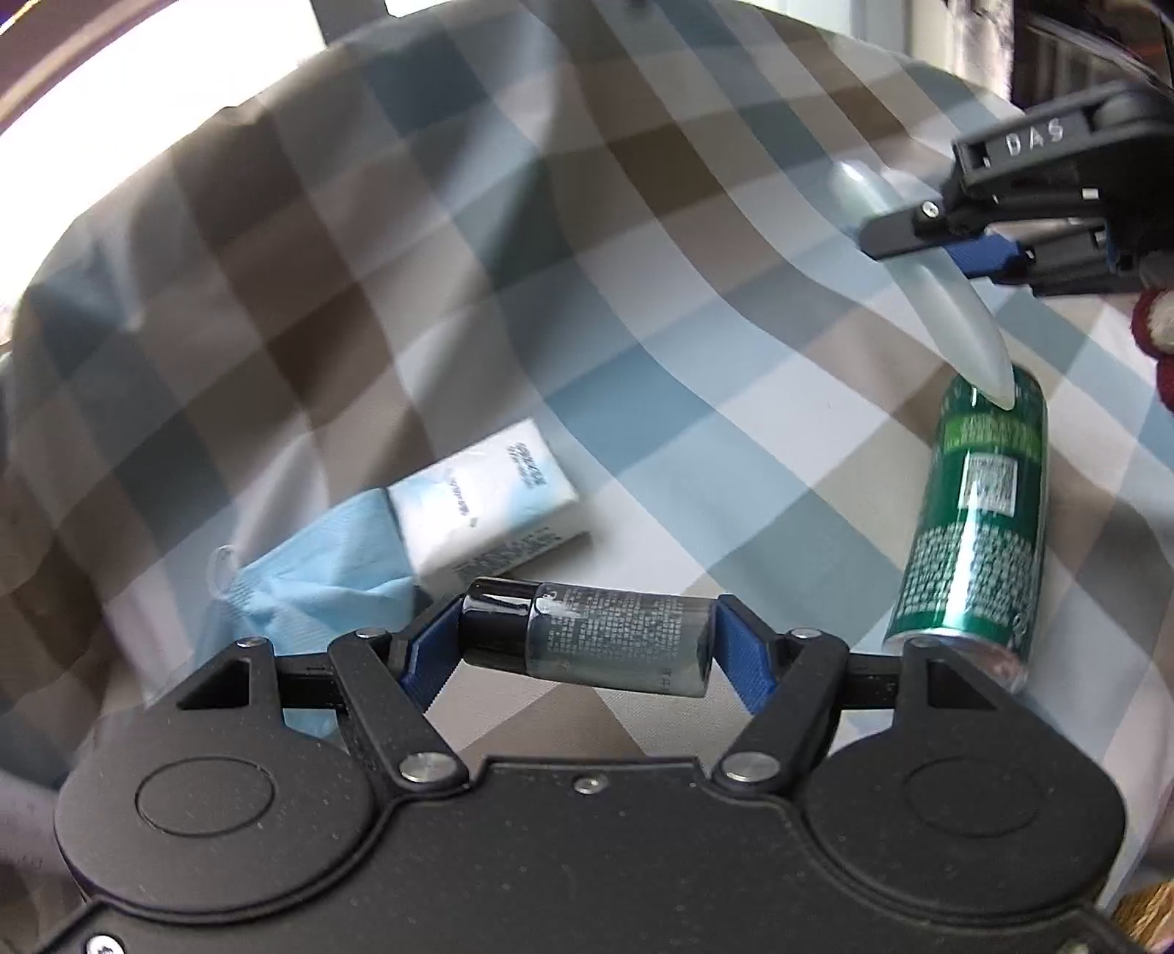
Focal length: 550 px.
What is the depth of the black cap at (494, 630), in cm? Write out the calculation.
Physical span ≈ 2.2 cm
Edge pixels: (488, 667), (503, 579)
Apparent span = sqrt((503 - 488)^2 + (667 - 579)^2) = 89 px
Depth = focal length * physical span / apparent span = 550 * 2.2 / 89 = 13.6 cm
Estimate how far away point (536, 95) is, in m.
0.268
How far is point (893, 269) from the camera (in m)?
0.171
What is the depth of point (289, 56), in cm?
30.7
